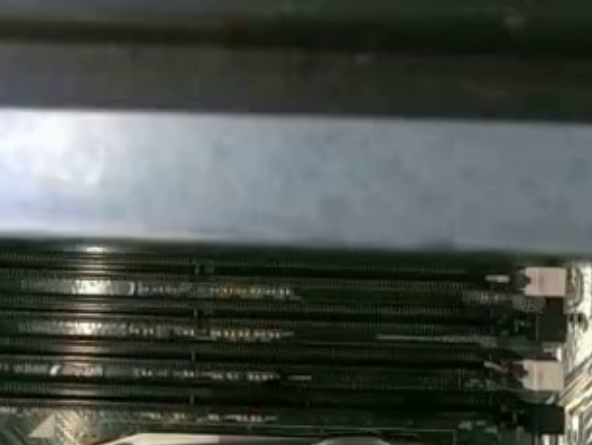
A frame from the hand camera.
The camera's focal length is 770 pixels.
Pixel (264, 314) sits 185 millimeters from the camera.
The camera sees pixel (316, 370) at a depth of 185 millimeters.
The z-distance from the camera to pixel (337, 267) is 178 millimeters.
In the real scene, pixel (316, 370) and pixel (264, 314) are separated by 18 millimeters, point to point.
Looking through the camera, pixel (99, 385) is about 185 millimeters away.
